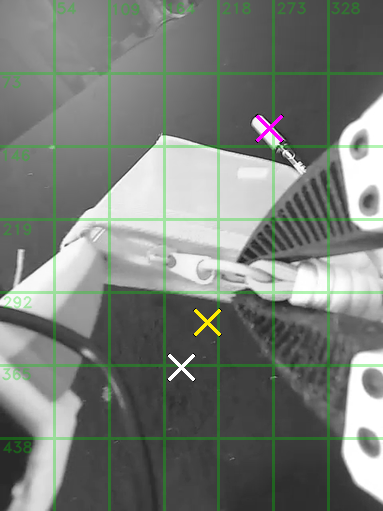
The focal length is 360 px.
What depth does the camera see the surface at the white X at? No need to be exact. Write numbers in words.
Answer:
twenty-nine centimetres
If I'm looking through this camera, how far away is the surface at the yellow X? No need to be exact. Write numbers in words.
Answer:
twenty-nine centimetres
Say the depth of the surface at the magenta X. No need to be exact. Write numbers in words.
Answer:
thirty-two centimetres
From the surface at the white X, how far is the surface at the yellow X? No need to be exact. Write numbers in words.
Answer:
four centimetres
